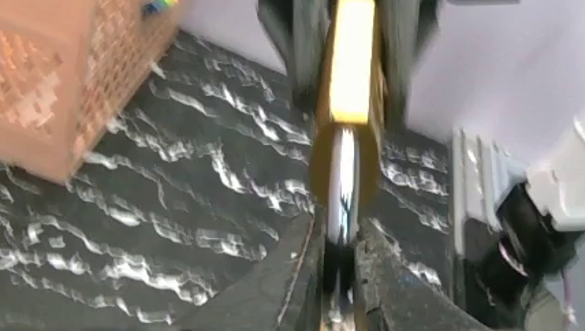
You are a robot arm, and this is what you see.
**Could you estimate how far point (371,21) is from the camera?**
14.6 centimetres

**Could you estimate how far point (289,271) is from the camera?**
10.8 centimetres

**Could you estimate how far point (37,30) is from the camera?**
46.7 centimetres

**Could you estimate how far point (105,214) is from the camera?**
56.0 centimetres

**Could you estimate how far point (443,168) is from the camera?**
80.9 centimetres

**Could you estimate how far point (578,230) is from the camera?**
55.7 centimetres

